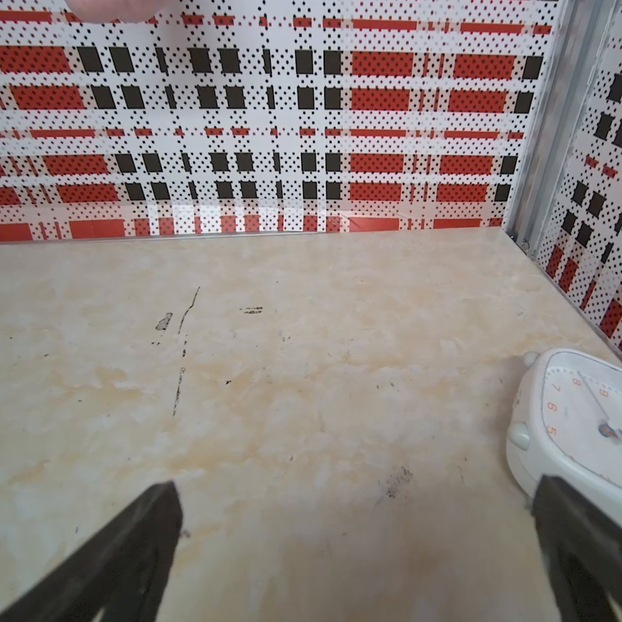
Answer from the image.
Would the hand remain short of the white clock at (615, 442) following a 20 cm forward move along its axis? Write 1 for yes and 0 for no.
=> 0
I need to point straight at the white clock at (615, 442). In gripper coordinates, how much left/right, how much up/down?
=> Right by 13.6 cm / down by 6.0 cm.
